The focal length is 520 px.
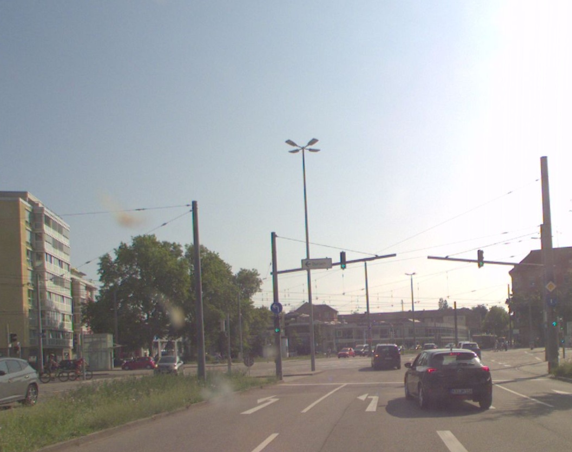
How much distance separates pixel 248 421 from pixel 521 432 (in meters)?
5.47

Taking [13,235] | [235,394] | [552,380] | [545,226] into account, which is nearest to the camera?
[235,394]

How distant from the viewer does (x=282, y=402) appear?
14354 mm

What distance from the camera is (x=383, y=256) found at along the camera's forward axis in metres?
26.2

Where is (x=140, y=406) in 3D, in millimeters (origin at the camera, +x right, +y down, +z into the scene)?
(-3049, 3724, 11001)

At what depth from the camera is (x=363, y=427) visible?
360 inches

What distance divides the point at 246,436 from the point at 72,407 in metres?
5.16

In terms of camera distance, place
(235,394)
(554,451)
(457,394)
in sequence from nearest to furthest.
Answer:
(554,451) < (457,394) < (235,394)

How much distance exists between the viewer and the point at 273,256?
26.7 metres

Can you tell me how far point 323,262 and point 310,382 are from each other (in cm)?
610

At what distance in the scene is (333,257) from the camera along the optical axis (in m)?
26.1

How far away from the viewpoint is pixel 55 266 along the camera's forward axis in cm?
8470

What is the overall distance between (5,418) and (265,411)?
5413 millimetres

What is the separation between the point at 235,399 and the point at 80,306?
7022 cm

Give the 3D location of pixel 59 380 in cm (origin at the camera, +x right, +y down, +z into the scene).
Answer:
(-1524, 1045, 3654)

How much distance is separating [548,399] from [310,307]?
21.2 metres

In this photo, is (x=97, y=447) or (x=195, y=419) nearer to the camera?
(x=97, y=447)

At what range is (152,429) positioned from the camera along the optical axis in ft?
32.2

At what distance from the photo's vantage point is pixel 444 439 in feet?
25.2

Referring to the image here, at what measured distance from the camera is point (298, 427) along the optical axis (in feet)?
31.0

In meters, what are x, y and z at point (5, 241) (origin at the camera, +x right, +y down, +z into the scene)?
(-36.08, 2.63, 75.20)

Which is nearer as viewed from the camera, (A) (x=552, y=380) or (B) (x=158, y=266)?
(A) (x=552, y=380)

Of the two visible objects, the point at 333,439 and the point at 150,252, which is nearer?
the point at 333,439
